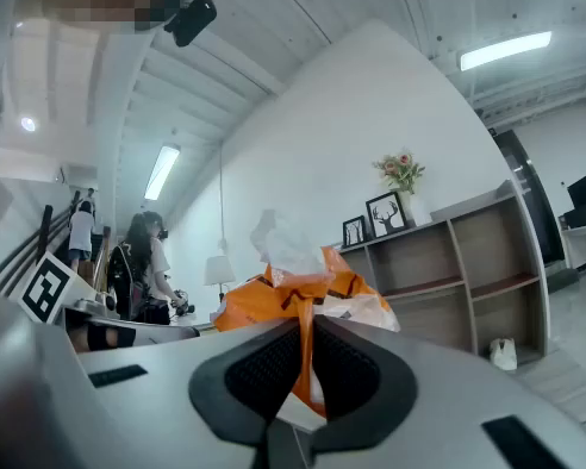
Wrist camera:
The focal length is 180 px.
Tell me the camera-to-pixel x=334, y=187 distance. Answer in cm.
94.9cm or so.
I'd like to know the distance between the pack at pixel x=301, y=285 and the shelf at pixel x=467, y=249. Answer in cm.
Estimated: 74.7cm.
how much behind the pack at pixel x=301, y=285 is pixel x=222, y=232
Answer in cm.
Around 170.8cm, I think.
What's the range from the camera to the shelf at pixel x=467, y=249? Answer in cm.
I'd estimate 49.4cm.
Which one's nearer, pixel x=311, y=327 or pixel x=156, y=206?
Pixel x=311, y=327.
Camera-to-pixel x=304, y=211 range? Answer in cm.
Looks like 108.4cm.
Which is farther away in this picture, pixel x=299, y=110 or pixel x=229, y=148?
It's pixel x=229, y=148.
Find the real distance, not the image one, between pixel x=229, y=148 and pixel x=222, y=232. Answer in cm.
I'd say 103.6cm.
